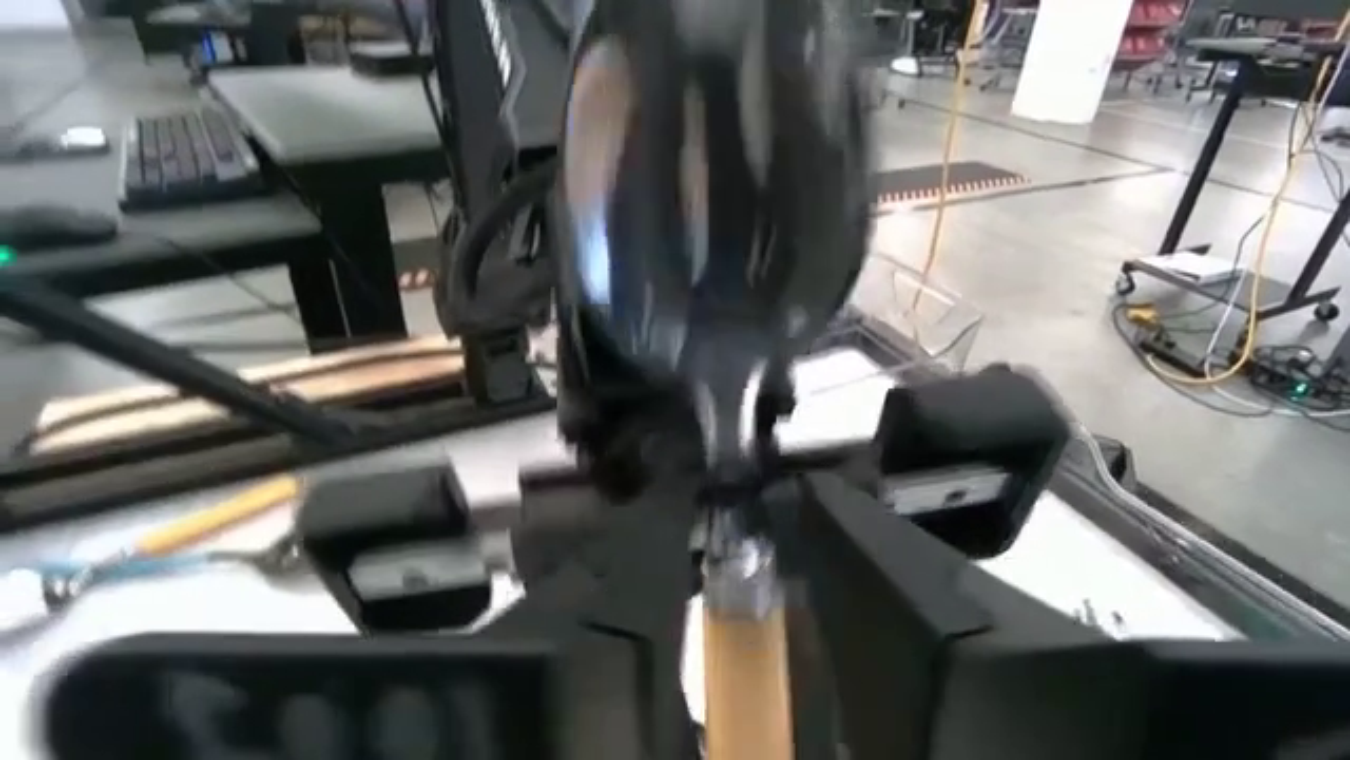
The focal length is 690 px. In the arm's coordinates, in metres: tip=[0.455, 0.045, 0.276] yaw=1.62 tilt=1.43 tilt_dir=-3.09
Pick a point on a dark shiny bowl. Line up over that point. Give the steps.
Dark shiny bowl: pixel (707, 212)
Where the gripper would land: (745, 550)
Offset right in the picture ≈ -0.007 m
Offset up in the picture ≈ 0.015 m
Picture right, in the arm's axes = (cos(yaw), sin(yaw)) = (cos(1.62), sin(1.62)) = (-0.049, 0.999)
Picture up, in the arm's axes = (-sin(yaw), cos(yaw)) = (-0.999, -0.049)
Move = offset right × picture right + offset up × picture up = -0.007 × (-0.049, 0.999) + 0.015 × (-0.999, -0.049) = (-0.015, -0.008) m
Goal = tip + move = (0.455, 0.045) + (-0.015, -0.008) = (0.440, 0.037) m
Distance to move = √((-0.015)² + (-0.008)²) = 0.017 m
Lined up to begin with (within 0.02 m)? 0.017 < 0.02, so yes
